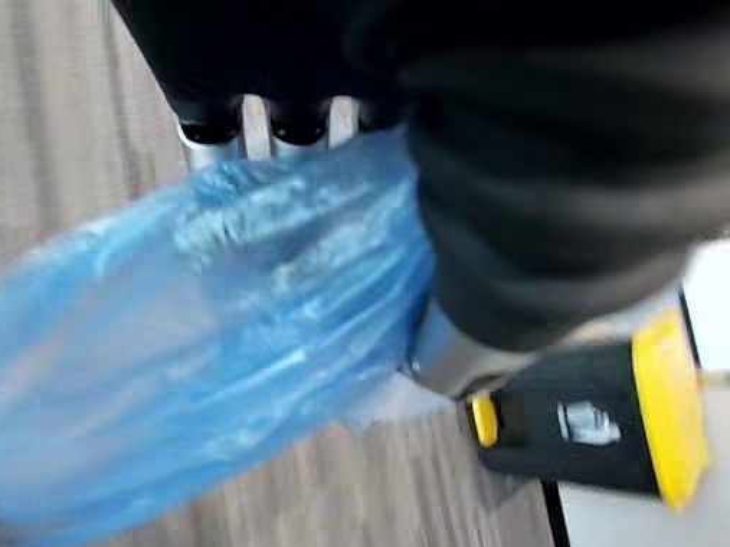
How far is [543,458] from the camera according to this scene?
39.06 inches

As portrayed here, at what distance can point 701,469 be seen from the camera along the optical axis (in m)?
0.98

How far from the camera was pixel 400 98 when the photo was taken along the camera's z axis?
83 millimetres

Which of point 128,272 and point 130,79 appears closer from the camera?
point 128,272

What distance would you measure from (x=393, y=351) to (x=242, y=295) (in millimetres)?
40

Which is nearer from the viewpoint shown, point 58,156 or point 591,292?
point 591,292

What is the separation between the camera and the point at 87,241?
0.368 ft

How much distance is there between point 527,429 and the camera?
3.325ft

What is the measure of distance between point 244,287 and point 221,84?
4.6 centimetres

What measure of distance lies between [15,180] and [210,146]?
1.636ft

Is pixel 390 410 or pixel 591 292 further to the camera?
pixel 390 410

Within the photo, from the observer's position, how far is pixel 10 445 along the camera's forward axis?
0.09m

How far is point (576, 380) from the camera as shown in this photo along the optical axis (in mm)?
923

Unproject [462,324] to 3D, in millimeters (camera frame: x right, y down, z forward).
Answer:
(20, 11, 91)

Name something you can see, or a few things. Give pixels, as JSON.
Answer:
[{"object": "bag", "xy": [176, 347]}]

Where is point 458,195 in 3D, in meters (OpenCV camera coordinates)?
(0.015, -0.012, 0.071)

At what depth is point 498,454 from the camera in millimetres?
1074

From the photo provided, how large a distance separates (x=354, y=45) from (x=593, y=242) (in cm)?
4.5
